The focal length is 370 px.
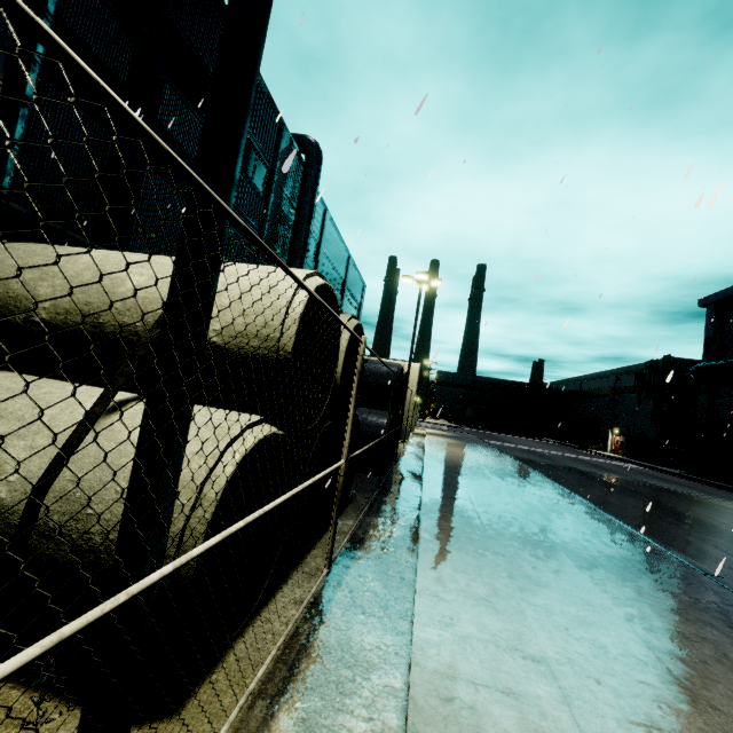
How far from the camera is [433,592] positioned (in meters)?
4.37

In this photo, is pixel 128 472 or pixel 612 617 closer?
pixel 128 472

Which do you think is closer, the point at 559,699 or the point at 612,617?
the point at 559,699

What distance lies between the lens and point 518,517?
844cm

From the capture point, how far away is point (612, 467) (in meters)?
28.8

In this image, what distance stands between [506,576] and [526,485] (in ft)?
28.7

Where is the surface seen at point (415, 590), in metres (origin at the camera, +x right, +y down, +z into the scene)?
(0.60, 2.78, 4.55)

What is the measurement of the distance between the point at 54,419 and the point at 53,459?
0.47 metres

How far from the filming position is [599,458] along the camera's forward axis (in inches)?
1471

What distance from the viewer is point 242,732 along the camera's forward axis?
244 cm

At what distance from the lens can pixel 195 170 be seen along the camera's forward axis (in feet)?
6.80

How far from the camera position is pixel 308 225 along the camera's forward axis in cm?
1973

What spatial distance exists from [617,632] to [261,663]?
154 inches

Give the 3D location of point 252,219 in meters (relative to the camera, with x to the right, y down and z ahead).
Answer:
(-5.27, -6.80, 16.94)

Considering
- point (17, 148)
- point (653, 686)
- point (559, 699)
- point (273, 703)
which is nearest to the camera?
point (273, 703)

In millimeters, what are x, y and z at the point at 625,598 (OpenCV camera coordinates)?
(3567, 3189, 5039)

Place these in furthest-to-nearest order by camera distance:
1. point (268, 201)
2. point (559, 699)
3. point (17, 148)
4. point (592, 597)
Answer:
point (268, 201)
point (17, 148)
point (592, 597)
point (559, 699)

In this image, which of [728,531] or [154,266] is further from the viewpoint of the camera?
[728,531]

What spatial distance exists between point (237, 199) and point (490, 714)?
56.8 feet

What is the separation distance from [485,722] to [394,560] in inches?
114

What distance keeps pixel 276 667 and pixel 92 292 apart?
4.11 meters

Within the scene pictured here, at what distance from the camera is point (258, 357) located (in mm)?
3588

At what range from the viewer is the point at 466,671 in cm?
312
